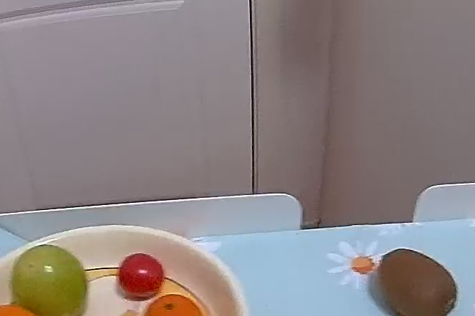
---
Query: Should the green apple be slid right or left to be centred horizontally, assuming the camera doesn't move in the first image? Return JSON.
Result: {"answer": "right"}
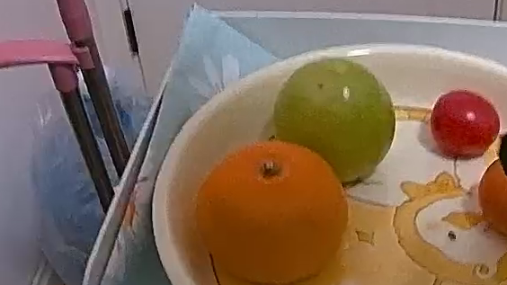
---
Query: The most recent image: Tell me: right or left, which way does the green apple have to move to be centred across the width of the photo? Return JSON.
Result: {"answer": "left"}
